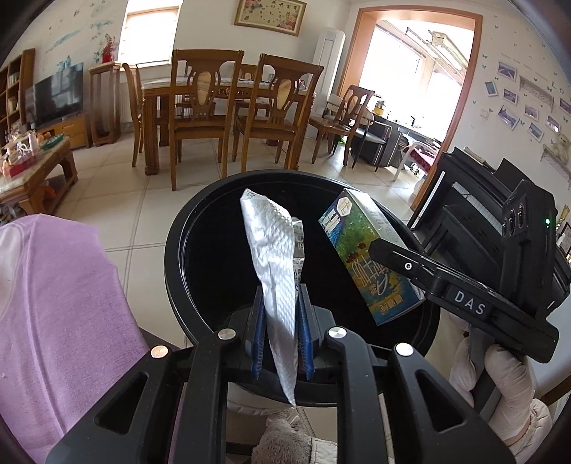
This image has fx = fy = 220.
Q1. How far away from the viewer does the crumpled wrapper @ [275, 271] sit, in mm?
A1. 109 millimetres

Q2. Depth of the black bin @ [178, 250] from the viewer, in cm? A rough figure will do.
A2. 16 centimetres

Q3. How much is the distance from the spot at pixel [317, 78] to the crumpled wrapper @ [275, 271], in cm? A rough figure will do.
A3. 154 centimetres

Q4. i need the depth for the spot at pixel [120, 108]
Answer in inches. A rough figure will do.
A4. 79 inches

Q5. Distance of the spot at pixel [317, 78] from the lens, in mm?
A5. 1168 millimetres

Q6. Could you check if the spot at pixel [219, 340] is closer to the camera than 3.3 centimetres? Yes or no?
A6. no

